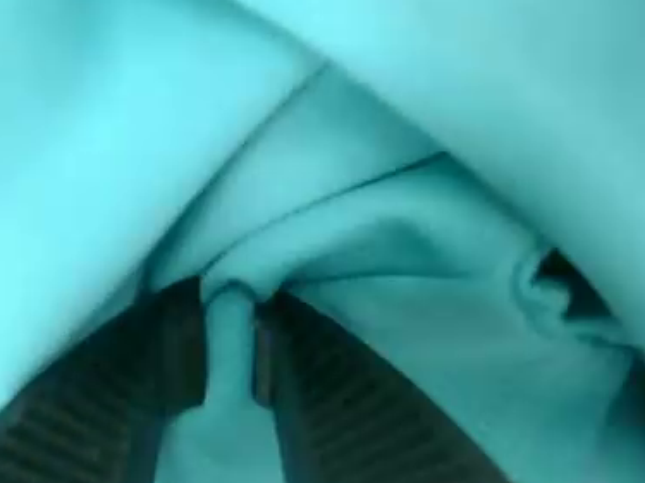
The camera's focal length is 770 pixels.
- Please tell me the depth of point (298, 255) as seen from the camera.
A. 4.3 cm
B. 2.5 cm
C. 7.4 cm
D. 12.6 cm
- D. 12.6 cm
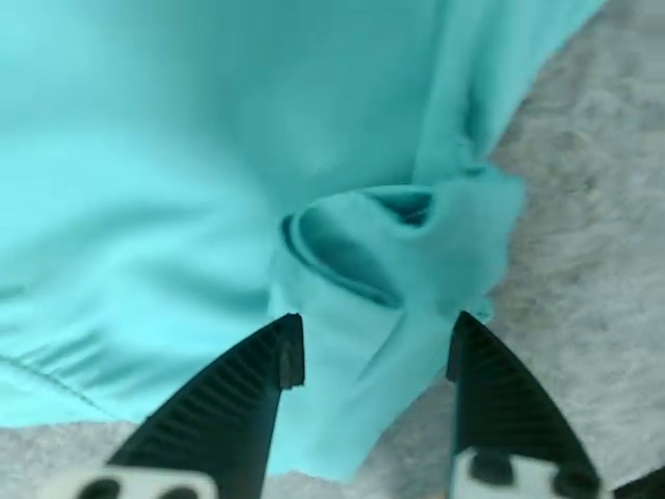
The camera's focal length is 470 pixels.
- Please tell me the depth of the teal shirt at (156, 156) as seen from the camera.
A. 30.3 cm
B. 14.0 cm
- B. 14.0 cm
